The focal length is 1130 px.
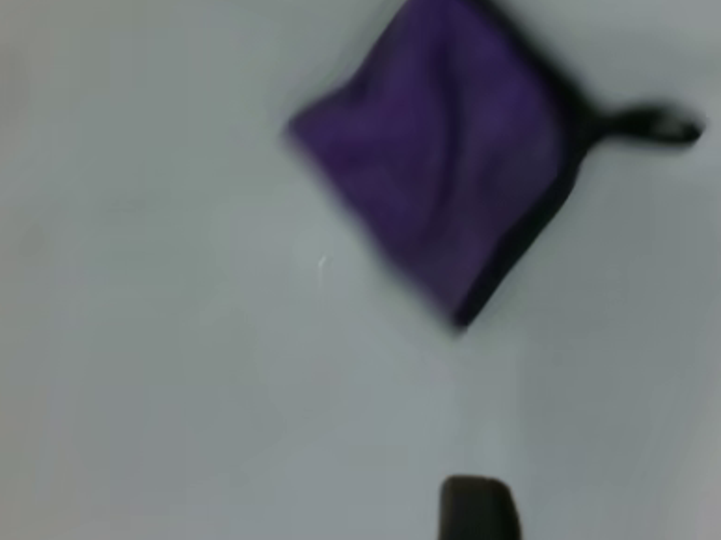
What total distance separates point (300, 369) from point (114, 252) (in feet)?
0.318

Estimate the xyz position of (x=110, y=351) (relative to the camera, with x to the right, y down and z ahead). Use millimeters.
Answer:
(-111, 36, 502)

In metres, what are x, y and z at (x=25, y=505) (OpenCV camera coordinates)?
(-0.151, 0.106, 0.511)

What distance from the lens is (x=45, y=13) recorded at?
0.485 metres

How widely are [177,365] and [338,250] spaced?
0.289 ft

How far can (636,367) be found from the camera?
496 mm

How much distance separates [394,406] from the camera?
1.645ft

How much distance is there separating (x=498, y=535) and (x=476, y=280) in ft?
1.252

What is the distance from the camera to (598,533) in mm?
505

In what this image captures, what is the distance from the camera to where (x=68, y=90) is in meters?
0.489

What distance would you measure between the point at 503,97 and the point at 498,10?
36 millimetres

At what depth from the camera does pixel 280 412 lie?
19.81 inches

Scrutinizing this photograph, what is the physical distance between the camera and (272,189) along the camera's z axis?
49.2 cm

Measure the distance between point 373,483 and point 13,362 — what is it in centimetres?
16.9

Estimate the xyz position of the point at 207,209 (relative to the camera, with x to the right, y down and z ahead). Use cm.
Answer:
(-6.7, -2.7, 49.4)

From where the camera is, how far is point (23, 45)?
1.599ft

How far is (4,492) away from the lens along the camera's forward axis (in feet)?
1.677

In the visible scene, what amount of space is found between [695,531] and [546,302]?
12.0 cm
